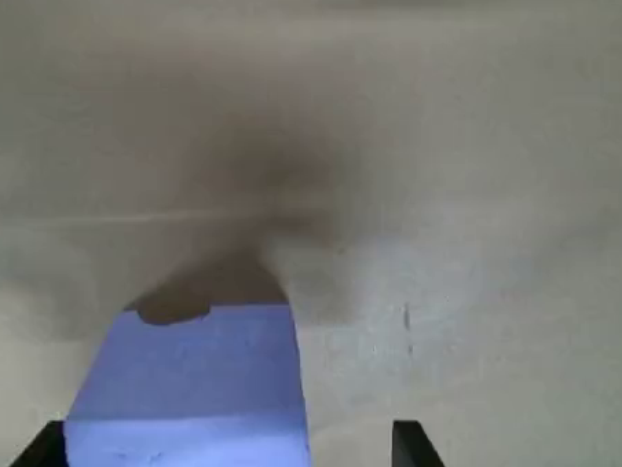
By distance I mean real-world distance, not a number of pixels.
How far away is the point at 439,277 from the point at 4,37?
15.6cm

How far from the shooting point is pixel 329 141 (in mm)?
169

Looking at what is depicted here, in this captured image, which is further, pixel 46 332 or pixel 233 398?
pixel 46 332

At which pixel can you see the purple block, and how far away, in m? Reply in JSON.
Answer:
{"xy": [191, 442], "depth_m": 0.119}

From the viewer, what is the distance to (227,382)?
0.133m

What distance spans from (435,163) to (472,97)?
23 millimetres

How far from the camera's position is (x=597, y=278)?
0.196 metres

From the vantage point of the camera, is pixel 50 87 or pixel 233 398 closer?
pixel 233 398

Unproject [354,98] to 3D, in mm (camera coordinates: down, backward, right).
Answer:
(-42, -166, 13)

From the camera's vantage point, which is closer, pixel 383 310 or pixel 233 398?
pixel 233 398

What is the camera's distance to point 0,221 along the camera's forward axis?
0.531ft

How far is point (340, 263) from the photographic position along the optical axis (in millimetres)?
181

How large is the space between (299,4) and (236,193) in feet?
0.195

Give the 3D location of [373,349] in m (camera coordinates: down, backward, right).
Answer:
(0.041, -0.192, 0.022)

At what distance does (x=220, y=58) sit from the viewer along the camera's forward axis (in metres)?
0.158

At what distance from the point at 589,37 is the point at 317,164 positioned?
0.303ft

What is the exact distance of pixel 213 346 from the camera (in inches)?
5.93

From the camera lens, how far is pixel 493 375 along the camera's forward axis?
0.661 ft
